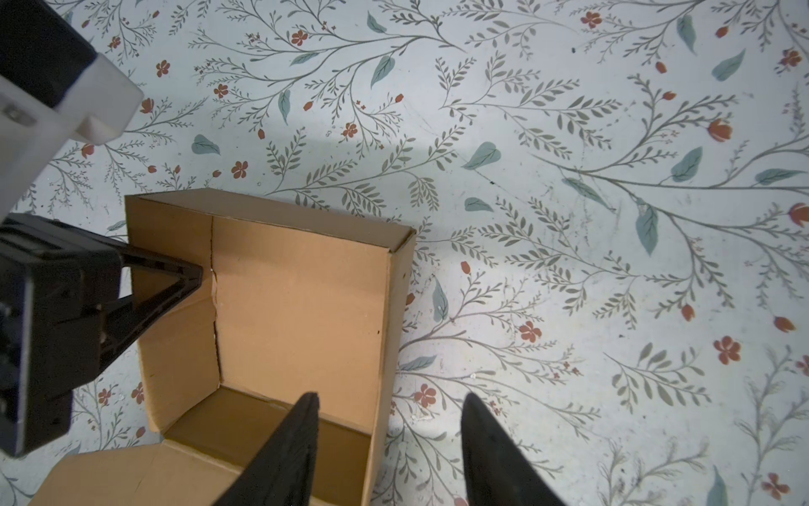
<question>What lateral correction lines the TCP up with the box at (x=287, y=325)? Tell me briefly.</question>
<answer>0.080 meters to the left, approximately.</answer>
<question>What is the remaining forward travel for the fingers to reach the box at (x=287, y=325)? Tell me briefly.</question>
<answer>Approx. 0.105 meters.</answer>
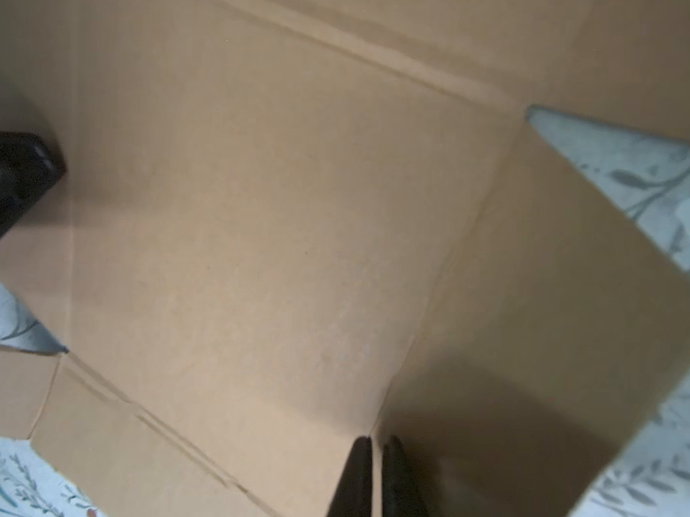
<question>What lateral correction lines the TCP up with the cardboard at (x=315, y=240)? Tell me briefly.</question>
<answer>0.020 meters to the left, approximately.</answer>
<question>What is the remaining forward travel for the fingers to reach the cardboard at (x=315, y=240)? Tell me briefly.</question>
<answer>Approx. 0.026 meters.</answer>
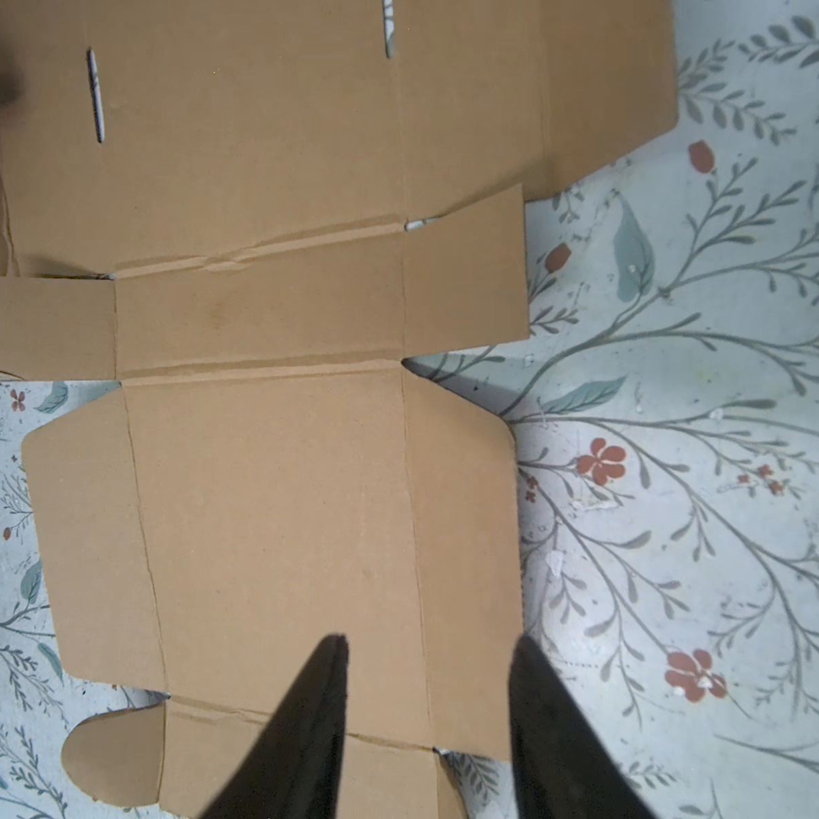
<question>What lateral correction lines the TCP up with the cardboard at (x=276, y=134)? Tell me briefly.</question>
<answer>0.065 meters to the left, approximately.</answer>
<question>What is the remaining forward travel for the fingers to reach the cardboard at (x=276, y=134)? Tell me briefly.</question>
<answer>Approx. 0.149 meters.</answer>
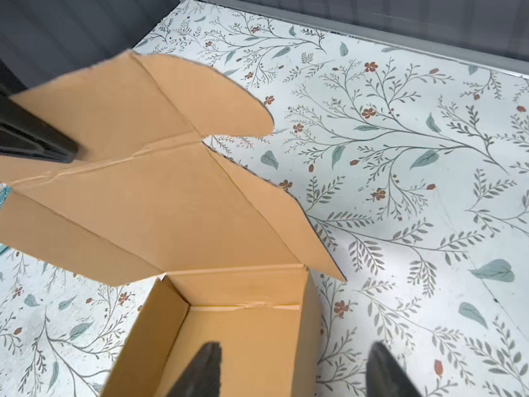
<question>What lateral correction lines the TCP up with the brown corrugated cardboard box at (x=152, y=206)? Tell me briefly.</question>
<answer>0.087 meters to the left, approximately.</answer>
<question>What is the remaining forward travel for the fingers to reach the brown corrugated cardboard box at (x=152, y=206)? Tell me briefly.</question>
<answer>Approx. 0.102 meters.</answer>
